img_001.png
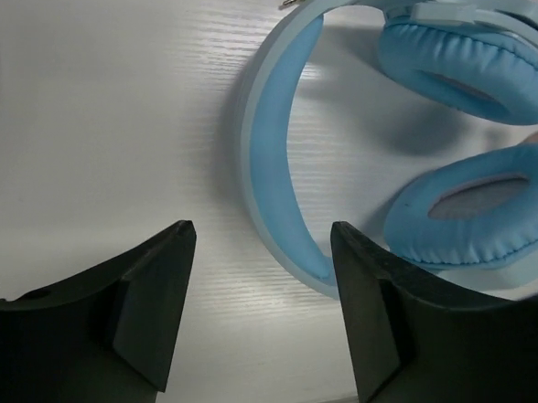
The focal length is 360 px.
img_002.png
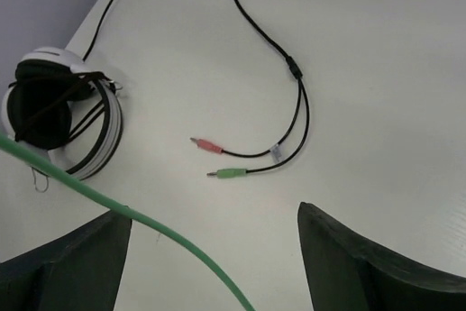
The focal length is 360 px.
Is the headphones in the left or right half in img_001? right
